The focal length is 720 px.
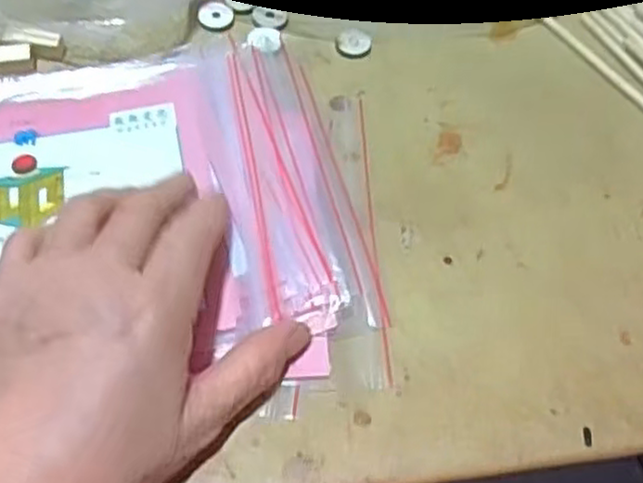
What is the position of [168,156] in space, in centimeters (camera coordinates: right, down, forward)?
(-7.4, -4.1, 34.5)

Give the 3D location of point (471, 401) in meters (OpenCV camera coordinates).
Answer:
(0.061, 0.065, 0.293)

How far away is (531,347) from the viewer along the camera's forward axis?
1.016ft

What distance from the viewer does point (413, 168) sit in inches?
14.03

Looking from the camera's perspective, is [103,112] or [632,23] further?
[632,23]

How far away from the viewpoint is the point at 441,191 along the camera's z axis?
0.350 metres

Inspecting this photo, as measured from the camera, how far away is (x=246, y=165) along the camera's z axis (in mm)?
335

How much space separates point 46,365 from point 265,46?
0.698 ft

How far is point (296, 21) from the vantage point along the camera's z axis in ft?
1.321

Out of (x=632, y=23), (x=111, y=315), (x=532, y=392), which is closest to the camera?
(x=111, y=315)

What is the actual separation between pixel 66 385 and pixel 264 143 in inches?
6.06

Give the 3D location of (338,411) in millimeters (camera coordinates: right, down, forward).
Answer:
(7, 68, 287)

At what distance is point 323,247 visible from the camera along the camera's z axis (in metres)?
0.315

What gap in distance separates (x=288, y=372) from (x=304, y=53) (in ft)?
0.596

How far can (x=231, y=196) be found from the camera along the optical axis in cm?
32.9

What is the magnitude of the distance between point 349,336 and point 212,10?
207mm

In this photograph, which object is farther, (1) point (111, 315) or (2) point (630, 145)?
(2) point (630, 145)

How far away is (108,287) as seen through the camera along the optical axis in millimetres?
253

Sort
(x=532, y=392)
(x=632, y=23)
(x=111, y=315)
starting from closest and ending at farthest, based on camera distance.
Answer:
(x=111, y=315), (x=532, y=392), (x=632, y=23)

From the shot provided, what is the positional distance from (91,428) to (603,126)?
0.287 m

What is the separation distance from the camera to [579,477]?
977 mm

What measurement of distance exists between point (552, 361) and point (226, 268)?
144 mm

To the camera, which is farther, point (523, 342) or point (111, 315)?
point (523, 342)
